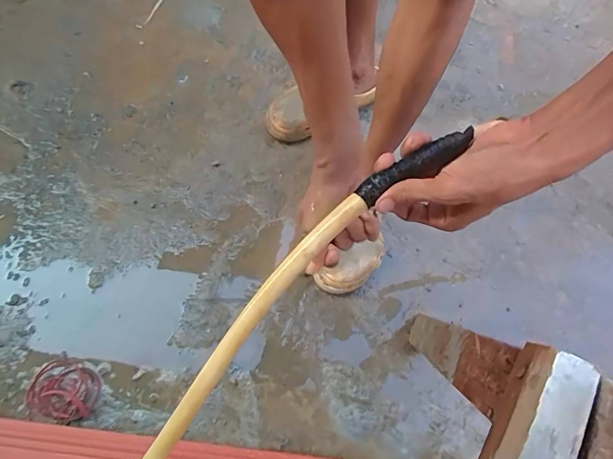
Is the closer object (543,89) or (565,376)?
(565,376)

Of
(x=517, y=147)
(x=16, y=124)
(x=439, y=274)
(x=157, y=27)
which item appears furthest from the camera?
(x=157, y=27)

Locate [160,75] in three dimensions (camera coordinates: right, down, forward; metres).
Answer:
(-0.332, -0.351, 0.879)

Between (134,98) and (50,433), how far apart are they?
65.7cm

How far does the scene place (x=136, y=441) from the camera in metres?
0.590

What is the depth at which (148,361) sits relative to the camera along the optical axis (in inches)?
26.54

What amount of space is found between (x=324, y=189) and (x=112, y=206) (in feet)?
1.791

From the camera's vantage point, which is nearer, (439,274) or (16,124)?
(439,274)

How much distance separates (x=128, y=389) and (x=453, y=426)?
55.2 centimetres

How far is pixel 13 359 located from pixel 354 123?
698mm

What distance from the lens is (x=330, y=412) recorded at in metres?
0.658

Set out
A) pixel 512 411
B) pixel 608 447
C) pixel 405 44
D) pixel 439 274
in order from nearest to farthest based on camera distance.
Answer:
pixel 608 447, pixel 512 411, pixel 405 44, pixel 439 274

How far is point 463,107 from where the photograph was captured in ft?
2.910

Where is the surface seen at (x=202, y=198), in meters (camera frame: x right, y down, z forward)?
(-0.212, -0.064, 0.791)

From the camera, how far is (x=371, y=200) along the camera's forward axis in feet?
1.092

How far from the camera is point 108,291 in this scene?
2.351 ft

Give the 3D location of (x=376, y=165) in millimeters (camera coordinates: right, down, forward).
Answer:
(61, -56, 337)

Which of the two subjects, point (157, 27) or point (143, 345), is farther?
point (157, 27)

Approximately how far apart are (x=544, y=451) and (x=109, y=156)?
2.813ft

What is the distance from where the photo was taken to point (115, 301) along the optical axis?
2.324 feet

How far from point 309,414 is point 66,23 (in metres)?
1.025

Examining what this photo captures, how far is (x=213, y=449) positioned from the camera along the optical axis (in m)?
0.525

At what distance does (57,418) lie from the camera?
2.009ft
